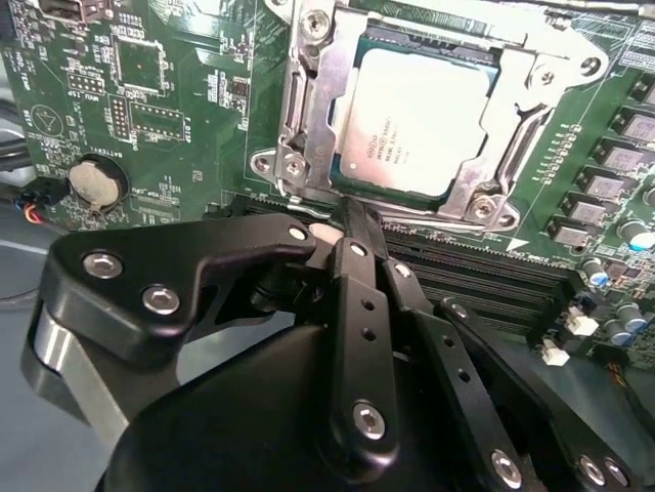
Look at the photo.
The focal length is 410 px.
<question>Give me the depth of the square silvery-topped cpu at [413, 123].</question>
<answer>0.130m</answer>
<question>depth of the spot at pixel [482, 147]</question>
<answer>0.133m</answer>
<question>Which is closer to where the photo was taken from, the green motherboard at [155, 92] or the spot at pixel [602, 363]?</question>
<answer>The green motherboard at [155, 92]</answer>
